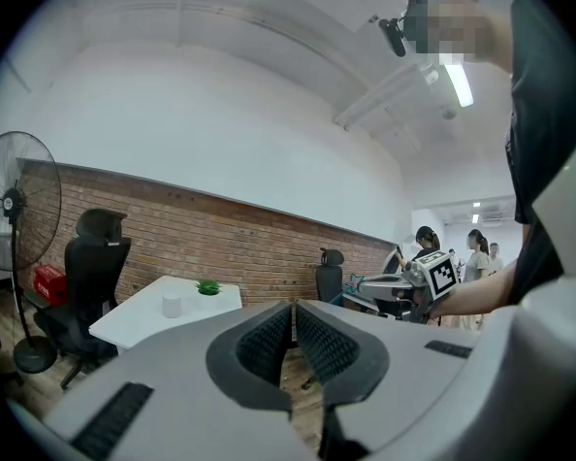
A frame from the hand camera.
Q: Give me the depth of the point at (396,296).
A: Its depth is about 23.2 centimeters.
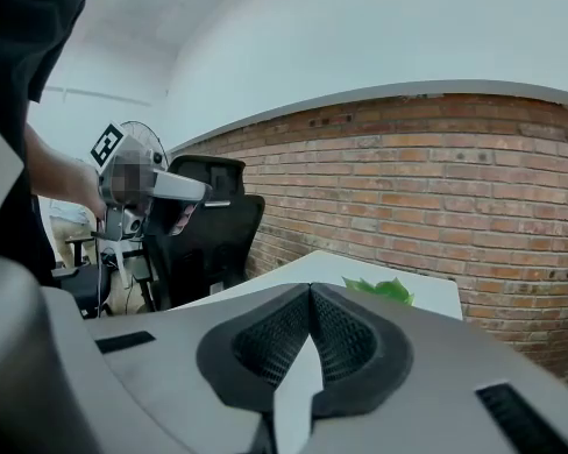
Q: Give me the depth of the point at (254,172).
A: Its depth is about 112.0 centimeters.
